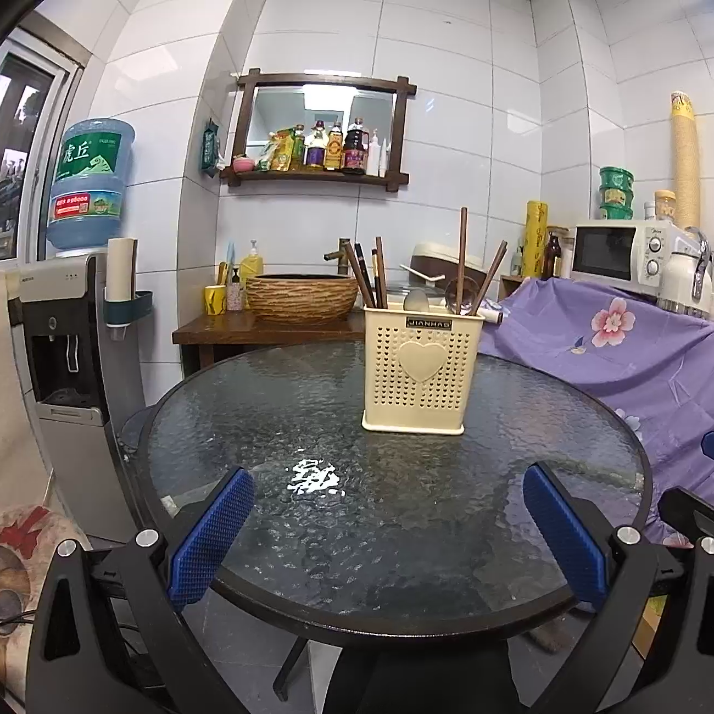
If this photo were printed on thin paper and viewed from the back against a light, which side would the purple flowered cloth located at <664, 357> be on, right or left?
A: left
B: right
A: left
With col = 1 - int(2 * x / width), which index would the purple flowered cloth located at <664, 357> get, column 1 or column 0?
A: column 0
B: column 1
A: column 0
